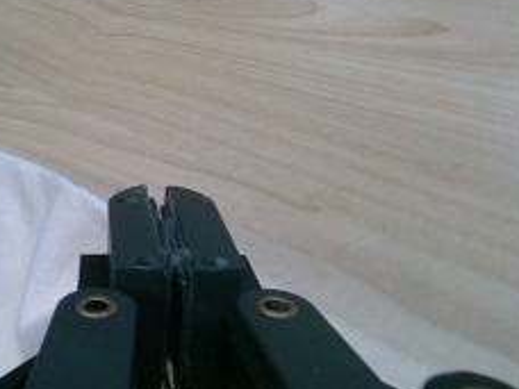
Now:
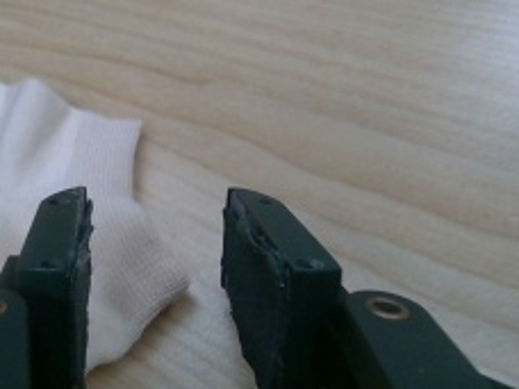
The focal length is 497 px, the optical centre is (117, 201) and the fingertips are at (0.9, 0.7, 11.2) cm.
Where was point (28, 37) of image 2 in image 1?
[137, 144]
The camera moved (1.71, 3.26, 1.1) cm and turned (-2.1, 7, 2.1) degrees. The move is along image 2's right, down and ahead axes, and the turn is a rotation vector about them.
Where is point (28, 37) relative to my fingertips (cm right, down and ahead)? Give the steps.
Same point in image 1: (137, 144)
Lens distortion: small
With the camera's turn undone = (137, 144) rotated by (2.1, -7, -2.1) degrees = (74, 126)
Parallax in y = 126 - 37 = 89 px
Pixels from centre = 126 - 201 = -75 px
Depth = (focal length * move down - pixels from centre * move ahead) / parallax = (497 * 3.26 - (-75) * 1.1) / 89 = (1620.22 - (-82.5)) / 89 = 1702.72 / 89 = 19.1 cm
Right of the camera = (x - centre x) * depth / focal length = (28 - 117) * 19.1 / 497 = -3.4 cm
Down from the camera = (y - centre y) * depth / focal length = (37 - 201) * 19.1 / 497 = -6.3 cm
Offset = (right, down, depth) - fingertips = (-3.4, -6.3, 19.1) - (0.9, 0.7, 11.2) = (-4.3, -7.0, 7.9) cm
If I closed now, would that point be between the fingertips? no
